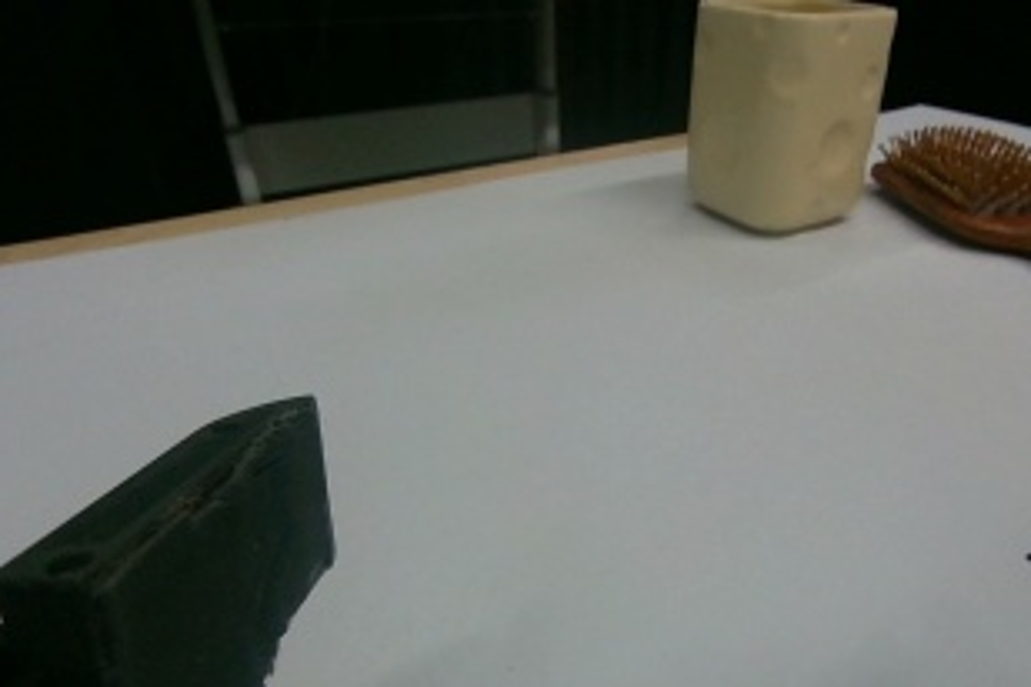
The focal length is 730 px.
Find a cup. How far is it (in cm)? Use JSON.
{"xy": [792, 55], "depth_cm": 34.7}
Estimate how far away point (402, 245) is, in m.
0.388
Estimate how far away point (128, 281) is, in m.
0.344
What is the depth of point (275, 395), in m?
0.266
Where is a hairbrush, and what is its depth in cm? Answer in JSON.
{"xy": [962, 175], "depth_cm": 41.1}
